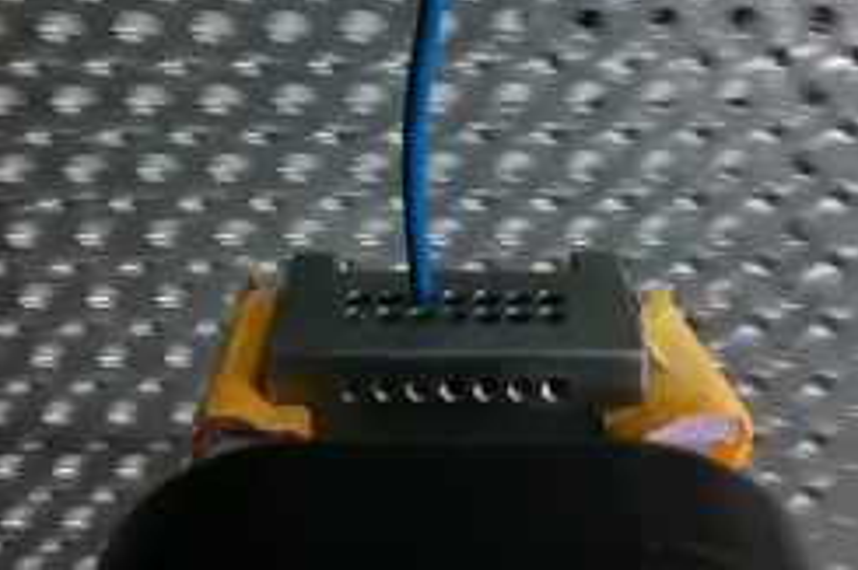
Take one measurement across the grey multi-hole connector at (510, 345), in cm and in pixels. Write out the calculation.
True size ≈ 4.1 cm
Edges: (267, 349), (642, 344)
Size in pixels = sqrt((642 - 267)^2 + (349 - 344)^2) = 375 px
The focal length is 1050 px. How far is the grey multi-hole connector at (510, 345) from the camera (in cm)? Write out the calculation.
Distance from the camera = focal length * true size / size in pixels = 1050 * 4.1 / 375 = 11.5 cm
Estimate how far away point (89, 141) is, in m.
0.29
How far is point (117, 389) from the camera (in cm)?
32.4
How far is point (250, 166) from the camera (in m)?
0.30
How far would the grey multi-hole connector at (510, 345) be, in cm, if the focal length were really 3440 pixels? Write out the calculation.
Distance from the camera = focal length * true size / size in pixels = 3440 * 4.1 / 375 = 37.6 cm
